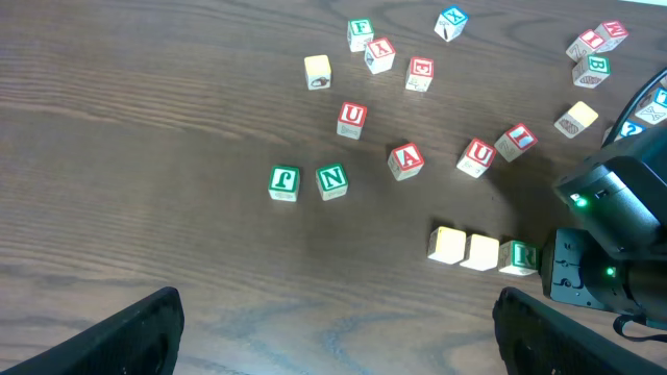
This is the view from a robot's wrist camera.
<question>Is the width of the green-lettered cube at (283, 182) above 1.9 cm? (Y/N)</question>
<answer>Y</answer>
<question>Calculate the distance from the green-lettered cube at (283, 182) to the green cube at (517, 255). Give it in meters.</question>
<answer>0.260 m</answer>
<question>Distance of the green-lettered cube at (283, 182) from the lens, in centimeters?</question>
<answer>37.3 cm</answer>
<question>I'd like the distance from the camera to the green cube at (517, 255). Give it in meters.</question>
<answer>0.355 m</answer>
